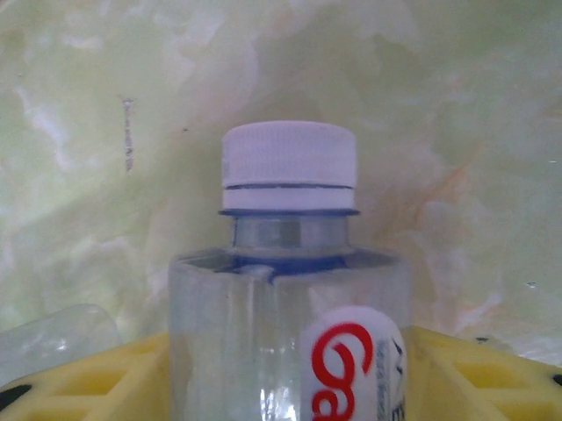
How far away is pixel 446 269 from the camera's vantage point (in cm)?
9.9

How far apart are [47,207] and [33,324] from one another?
0.160ft

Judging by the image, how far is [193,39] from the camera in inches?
4.68

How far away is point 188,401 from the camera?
0.068 meters

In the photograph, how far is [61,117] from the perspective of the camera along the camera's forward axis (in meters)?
0.134

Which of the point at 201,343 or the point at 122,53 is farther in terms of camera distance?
the point at 122,53

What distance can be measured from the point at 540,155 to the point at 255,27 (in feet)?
0.309

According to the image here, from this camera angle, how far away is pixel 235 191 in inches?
2.82

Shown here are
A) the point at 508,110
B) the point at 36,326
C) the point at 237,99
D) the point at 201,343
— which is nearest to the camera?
the point at 201,343

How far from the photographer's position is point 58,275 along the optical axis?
5.35 inches

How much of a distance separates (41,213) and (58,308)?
39 millimetres

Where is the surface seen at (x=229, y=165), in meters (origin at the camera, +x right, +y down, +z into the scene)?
(-0.012, -0.010, 0.073)

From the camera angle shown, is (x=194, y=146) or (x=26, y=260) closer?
(x=194, y=146)

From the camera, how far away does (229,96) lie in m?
0.116

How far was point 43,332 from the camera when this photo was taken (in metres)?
0.138

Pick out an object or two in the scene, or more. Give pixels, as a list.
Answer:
- clear white-capped bottle (288,289)

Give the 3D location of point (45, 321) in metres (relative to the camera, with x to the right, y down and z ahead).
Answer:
(-0.097, 0.045, 0.138)

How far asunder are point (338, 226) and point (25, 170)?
136 millimetres
